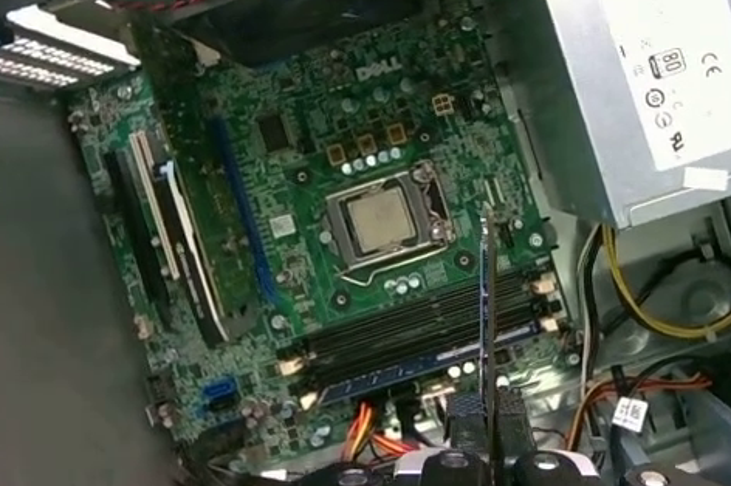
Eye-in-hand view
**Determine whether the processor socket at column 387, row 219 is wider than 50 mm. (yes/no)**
Yes

